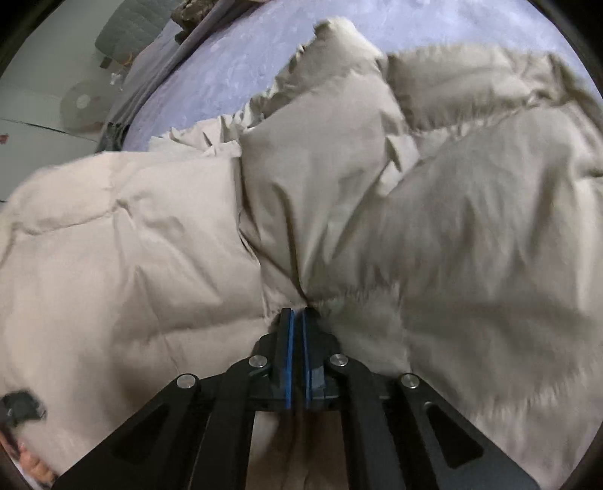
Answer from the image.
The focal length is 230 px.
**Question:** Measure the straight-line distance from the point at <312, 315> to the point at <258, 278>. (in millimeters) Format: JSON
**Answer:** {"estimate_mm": 37}

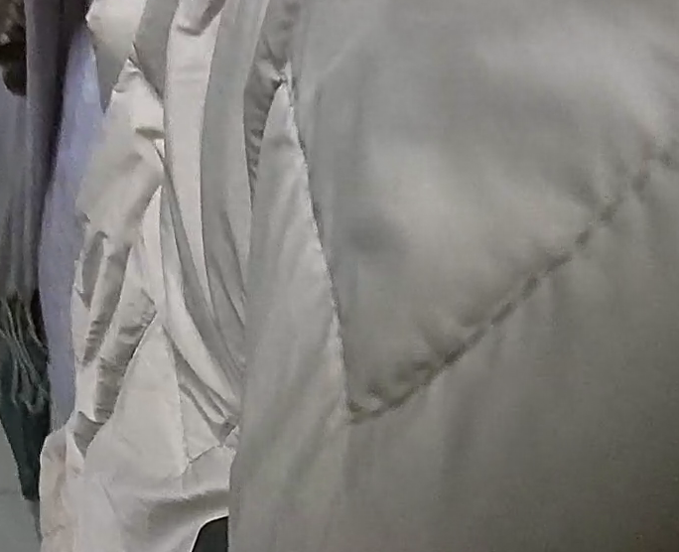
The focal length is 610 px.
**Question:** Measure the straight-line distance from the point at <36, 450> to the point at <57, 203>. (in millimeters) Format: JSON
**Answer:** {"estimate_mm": 460}

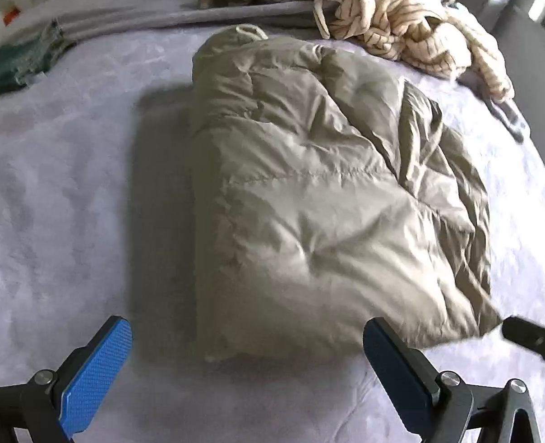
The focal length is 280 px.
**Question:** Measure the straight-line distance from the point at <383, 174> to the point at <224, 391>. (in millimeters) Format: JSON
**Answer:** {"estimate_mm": 219}

